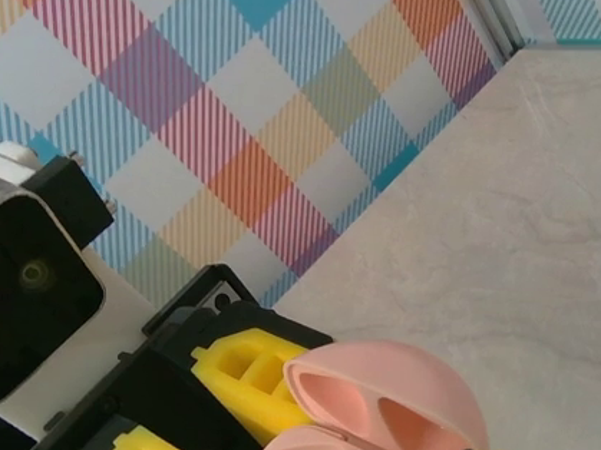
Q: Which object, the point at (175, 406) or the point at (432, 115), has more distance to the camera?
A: the point at (432, 115)
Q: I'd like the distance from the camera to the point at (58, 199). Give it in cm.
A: 14.8cm
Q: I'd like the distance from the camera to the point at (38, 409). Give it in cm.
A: 15.9cm
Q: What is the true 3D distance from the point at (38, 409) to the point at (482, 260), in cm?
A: 47.8cm
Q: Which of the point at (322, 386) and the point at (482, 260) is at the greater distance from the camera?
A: the point at (482, 260)
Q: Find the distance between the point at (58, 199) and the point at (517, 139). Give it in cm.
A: 60.9cm
